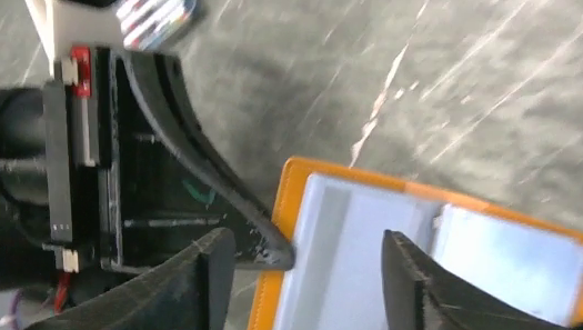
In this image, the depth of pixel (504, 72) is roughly 9 inches.
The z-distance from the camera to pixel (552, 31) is 8 inches.
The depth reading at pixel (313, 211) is 10 inches.
